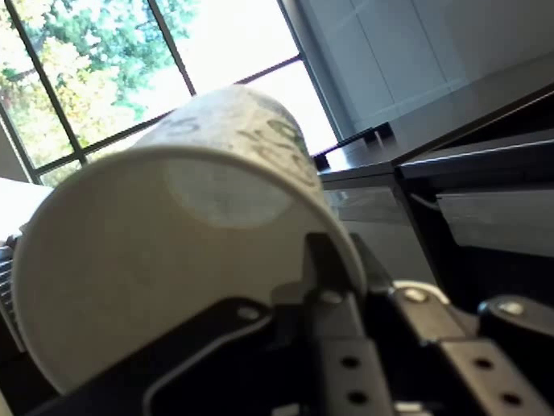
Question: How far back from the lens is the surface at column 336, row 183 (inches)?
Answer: It's roughly 50.8 inches from the lens.

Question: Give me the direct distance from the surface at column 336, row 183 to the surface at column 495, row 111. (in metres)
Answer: Around 0.397 metres.

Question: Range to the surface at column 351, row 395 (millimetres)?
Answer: Somewhere near 90 millimetres.

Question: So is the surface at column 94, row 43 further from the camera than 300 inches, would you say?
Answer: No

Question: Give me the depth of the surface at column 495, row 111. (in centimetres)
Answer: The depth is 97.2 centimetres.

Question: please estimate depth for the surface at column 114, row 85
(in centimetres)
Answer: The camera is 427.9 centimetres from the surface at column 114, row 85.

